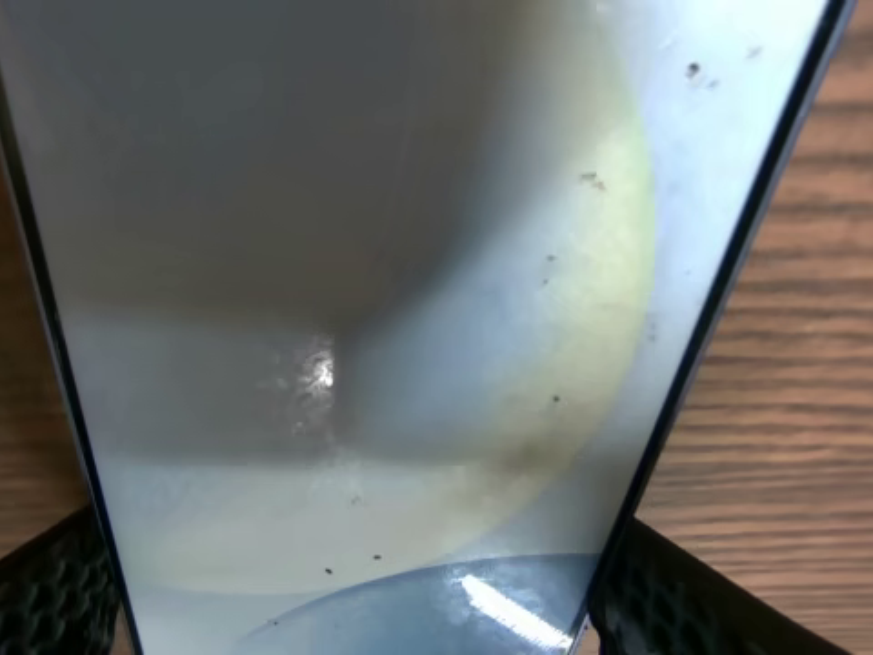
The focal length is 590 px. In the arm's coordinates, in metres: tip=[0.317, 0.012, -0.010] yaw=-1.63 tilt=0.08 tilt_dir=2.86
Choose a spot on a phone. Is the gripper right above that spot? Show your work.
Phone: pixel (390, 210)
Where the gripper would land: (359, 537)
Offset right in the image ≈ 0.003 m
Offset up in the image ≈ 0.057 m
Image right, in the arm's axes = (cos(yaw), sin(yaw)) = (cos(-1.63), sin(-1.63)) = (-0.059, -0.998)
Image up, in the arm's axes = (-sin(yaw), cos(yaw)) = (0.998, -0.059)
Move = offset right · image right + offset up · image up = 0.003 · (-0.059, -0.998) + 0.057 · (0.998, -0.059) = (0.057, -0.006) m
Target = tip + move = (0.317, 0.012) + (0.057, -0.006) = (0.374, 0.006) m
Length of the move = √(0.057² + (-0.006)²) = 0.057 m
Lined up (within 0.02 m)? 0.057 ≥ 0.02, so no
